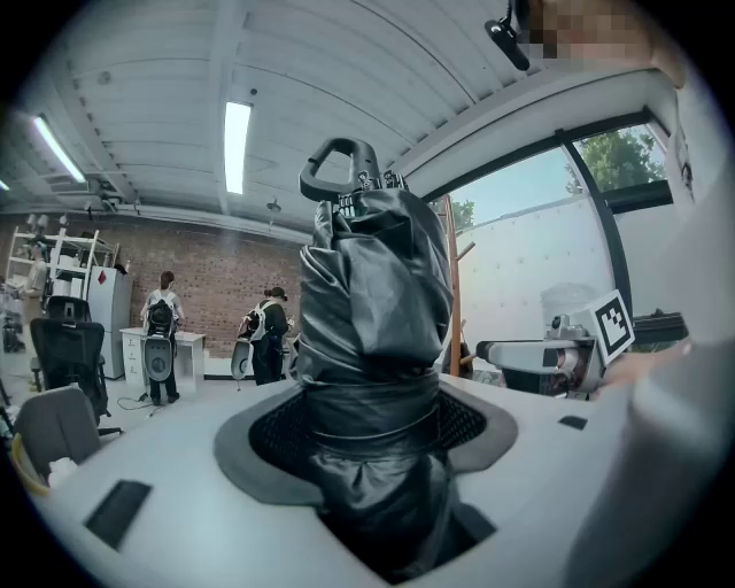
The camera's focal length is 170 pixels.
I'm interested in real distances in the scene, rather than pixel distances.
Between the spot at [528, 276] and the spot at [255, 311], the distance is 9 feet.
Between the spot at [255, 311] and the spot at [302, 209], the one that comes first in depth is the spot at [255, 311].
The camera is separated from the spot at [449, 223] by 2 feet.
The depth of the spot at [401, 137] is 4 feet.
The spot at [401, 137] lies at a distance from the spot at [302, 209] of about 6 feet.
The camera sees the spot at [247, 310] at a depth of 8 feet.
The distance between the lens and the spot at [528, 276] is 3 feet.
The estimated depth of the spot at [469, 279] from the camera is 5 feet.
